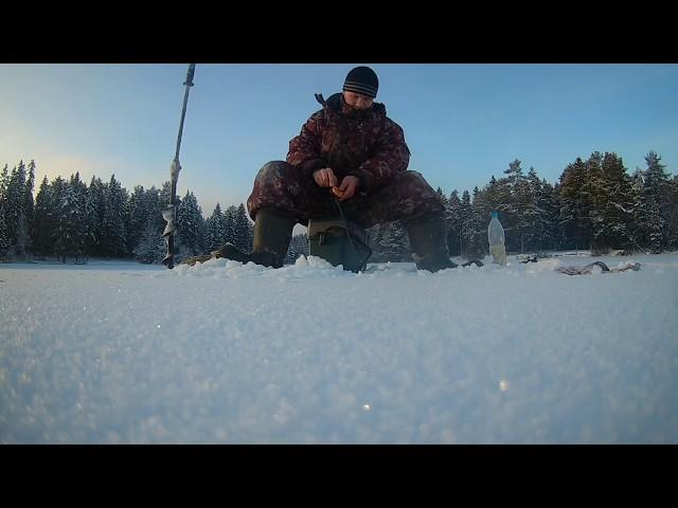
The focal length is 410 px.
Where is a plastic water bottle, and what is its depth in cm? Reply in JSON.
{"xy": [497, 240], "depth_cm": 276.0}
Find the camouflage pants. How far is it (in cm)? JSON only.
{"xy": [357, 207], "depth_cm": 195.9}
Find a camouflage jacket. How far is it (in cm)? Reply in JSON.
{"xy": [351, 144], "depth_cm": 194.1}
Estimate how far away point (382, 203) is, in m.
1.93
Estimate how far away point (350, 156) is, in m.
1.95
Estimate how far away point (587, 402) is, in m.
0.59
